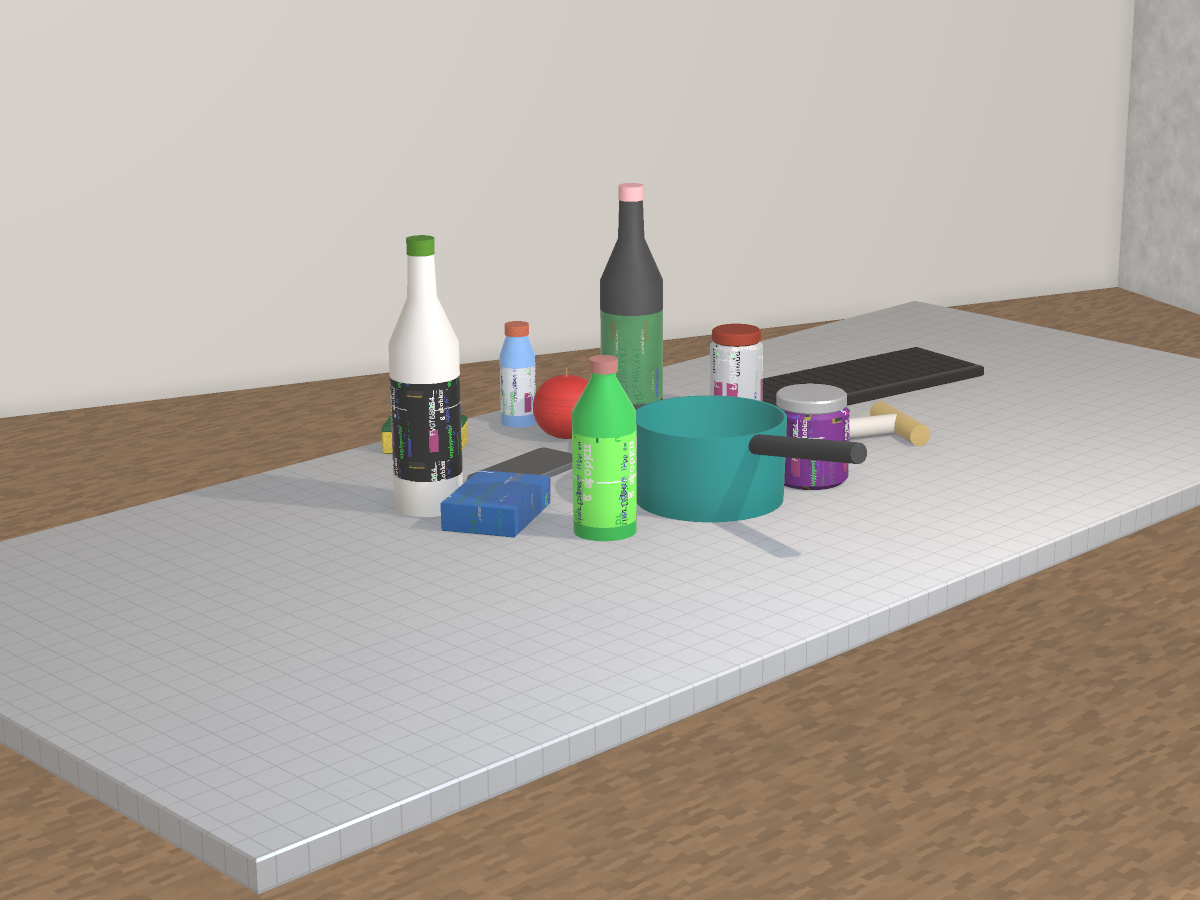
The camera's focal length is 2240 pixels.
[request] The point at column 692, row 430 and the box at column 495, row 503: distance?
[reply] The point at column 692, row 430 and the box at column 495, row 503 sit about 0.29 meters from each other.
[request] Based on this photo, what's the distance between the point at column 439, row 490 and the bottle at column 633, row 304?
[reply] The distance from the point at column 439, row 490 to the bottle at column 633, row 304 is 0.39 meters.
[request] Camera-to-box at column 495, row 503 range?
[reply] From the lens, the box at column 495, row 503 is about 2.38 meters away.
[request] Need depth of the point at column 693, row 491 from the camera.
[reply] Measured from the camera, the point at column 693, row 491 is 2.41 meters away.
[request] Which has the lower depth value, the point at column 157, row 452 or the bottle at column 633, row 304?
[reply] In this photo, of the point at column 157, row 452 and the bottle at column 633, row 304, the one closer to the camera is the bottle at column 633, row 304.
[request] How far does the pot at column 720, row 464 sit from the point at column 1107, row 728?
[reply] Taking depth into account, the point at column 1107, row 728 and the pot at column 720, row 464 are 1.51 meters apart.
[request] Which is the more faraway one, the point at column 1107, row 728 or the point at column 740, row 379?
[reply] Of the point at column 1107, row 728 and the point at column 740, row 379, the one sitting further away is the point at column 1107, row 728.
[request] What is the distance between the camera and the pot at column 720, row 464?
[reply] As far as I can tell, the pot at column 720, row 464 is 2.39 meters from the camera.
